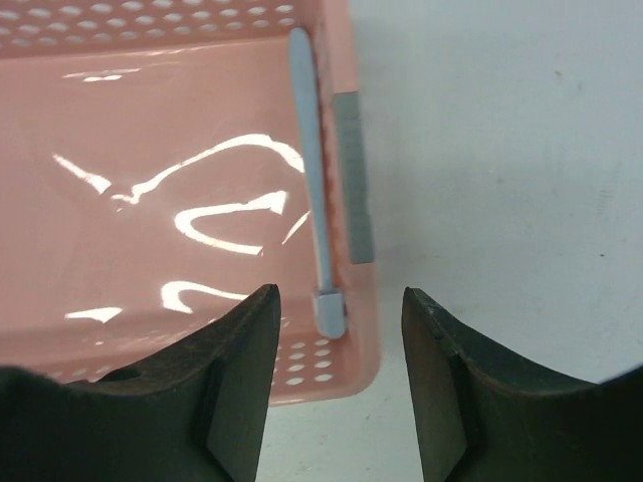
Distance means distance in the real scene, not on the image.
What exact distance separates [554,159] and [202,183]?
0.23m

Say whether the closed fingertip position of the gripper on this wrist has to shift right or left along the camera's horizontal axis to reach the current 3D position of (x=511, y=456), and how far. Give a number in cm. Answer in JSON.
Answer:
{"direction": "right", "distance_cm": 1.9}

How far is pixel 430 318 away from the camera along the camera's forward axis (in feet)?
0.35

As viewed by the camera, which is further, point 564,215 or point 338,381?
point 564,215

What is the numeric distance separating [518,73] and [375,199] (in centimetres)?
12.7

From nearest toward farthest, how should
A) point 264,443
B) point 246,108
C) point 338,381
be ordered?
1. point 338,381
2. point 246,108
3. point 264,443

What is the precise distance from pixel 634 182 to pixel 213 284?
11.68 inches

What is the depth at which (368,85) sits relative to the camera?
27.9cm

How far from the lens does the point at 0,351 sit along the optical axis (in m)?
0.29

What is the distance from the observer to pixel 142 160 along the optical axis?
27.9 centimetres

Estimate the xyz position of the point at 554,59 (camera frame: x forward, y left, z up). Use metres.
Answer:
(0.279, -0.155, 0.121)

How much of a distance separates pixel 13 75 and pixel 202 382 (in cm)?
28.7

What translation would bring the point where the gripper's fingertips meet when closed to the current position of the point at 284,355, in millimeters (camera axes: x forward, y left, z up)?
(113, 28, -51)

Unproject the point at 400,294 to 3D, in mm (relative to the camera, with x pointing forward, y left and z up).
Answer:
(294, -54, -37)

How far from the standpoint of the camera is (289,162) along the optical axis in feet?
0.92

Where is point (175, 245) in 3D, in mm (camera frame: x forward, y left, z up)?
(285, 93, -3)

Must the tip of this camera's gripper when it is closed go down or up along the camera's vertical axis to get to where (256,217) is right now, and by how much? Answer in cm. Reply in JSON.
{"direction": "up", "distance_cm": 3.3}

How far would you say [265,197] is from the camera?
0.927ft

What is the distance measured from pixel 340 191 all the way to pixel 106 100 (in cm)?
16.8

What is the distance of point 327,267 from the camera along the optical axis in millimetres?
278

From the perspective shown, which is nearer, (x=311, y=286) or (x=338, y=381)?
(x=338, y=381)

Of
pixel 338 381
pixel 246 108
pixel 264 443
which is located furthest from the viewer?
pixel 264 443

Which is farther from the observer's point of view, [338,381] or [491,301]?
[491,301]

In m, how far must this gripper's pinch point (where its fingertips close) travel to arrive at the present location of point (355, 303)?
0.07

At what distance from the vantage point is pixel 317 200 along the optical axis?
266 millimetres

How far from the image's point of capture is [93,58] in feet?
0.89

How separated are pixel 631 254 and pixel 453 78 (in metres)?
0.18
